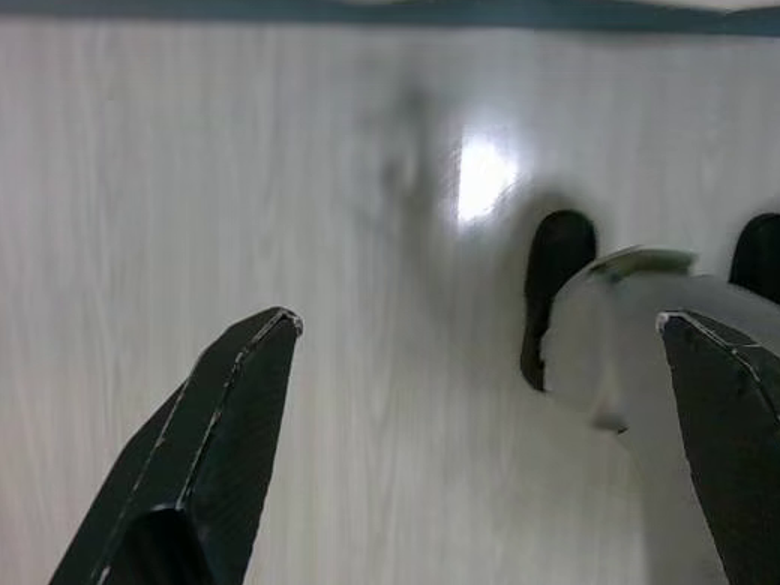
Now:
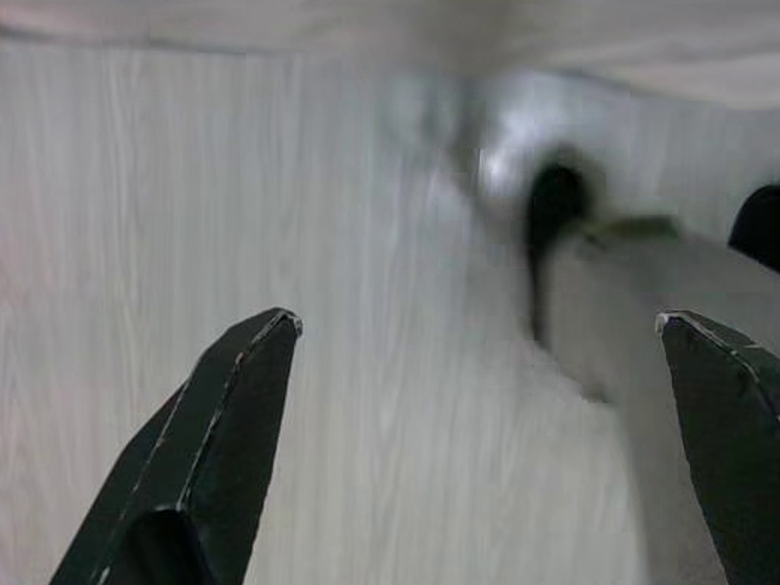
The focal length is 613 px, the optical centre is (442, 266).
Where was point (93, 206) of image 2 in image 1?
[56, 186]
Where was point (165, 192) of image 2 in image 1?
[133, 166]
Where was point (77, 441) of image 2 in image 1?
[45, 442]
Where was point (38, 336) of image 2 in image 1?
out of view
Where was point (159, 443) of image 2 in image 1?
on the gripper
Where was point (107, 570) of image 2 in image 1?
on the gripper
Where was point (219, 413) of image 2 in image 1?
on the gripper
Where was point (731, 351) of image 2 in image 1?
on the gripper
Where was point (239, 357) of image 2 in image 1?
on the gripper
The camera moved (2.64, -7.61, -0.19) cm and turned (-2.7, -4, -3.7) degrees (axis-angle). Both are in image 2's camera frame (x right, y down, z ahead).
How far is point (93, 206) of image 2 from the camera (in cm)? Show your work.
In image 1: (56, 186)
Lens distortion: small
Corrected for the turn = (56, 186) rotated by (2.7, 4, 3.7) degrees = (117, 138)
Parallax in y = 138 - 206 = -68 px
Pixels from centre = 138 - 266 = -128 px
Depth = (focal length * move down - pixels from centre * move ahead) / parallax = (613 * (-7.61) - (-128) * (-0.19)) / (-68) = (-4664.93 - 24.32) / (-68) = -4689.25 / (-68) = 69.0 cm
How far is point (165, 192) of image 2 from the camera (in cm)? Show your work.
In image 1: (133, 166)
Lens distortion: small
Corrected for the turn = (133, 166) rotated by (2.7, 4, 3.7) degrees = (190, 122)
Parallax in y = 122 - 192 = -70 px
Pixels from centre = 122 - 266 = -144 px
Depth = (focal length * move down - pixels from centre * move ahead) / parallax = (613 * (-7.61) - (-144) * (-0.19)) / (-70) = (-4664.93 - 27.36) / (-70) = -4692.29 / (-70) = 67.0 cm
